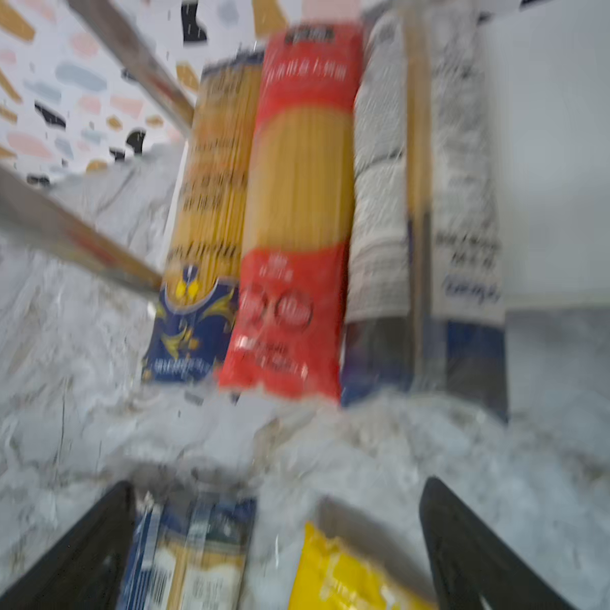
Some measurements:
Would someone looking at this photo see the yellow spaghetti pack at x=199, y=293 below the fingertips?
No
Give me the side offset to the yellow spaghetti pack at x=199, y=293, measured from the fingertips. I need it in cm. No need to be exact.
Left by 5 centimeters
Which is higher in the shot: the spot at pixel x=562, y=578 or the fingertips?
The fingertips
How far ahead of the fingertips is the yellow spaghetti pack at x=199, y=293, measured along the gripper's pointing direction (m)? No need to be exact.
0.15 meters
